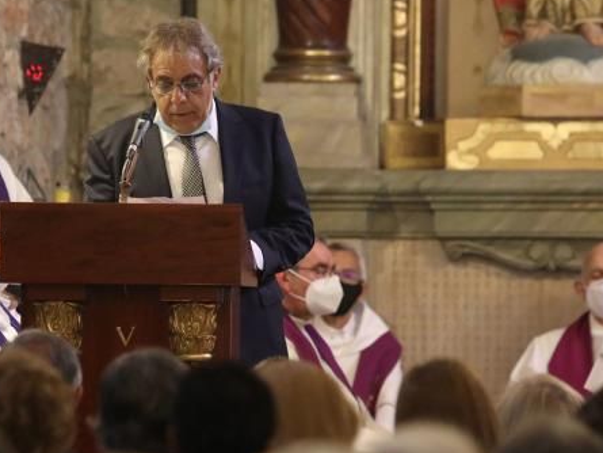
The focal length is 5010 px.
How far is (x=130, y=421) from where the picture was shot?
31.3 ft

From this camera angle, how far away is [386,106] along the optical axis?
25.2 metres

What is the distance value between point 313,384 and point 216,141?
4.38 metres

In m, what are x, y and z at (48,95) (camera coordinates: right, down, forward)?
(-1.24, -0.64, 24.62)

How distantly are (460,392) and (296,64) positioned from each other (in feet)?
49.3

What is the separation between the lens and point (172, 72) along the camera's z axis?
13443 mm

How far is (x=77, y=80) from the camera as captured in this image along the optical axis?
82.9 ft

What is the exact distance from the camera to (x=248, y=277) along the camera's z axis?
12679 mm

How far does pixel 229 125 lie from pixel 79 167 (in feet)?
37.4

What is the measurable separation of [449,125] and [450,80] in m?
1.34

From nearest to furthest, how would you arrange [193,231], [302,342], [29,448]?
[29,448] < [193,231] < [302,342]

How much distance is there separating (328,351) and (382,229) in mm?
2902

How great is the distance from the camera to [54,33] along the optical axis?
974 inches

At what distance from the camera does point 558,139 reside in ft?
79.6

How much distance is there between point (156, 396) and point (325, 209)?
48.5ft

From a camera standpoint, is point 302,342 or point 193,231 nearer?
point 193,231

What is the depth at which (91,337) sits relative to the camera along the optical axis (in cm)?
1258

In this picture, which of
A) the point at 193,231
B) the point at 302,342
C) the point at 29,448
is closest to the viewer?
the point at 29,448

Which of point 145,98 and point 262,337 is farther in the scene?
point 145,98

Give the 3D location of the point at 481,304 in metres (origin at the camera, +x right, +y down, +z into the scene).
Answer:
(0.87, 0.38, 24.25)

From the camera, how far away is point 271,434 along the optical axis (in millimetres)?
8347

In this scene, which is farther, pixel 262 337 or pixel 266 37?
pixel 266 37

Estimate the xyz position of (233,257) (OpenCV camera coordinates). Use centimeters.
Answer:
(-16, 7, 1218)
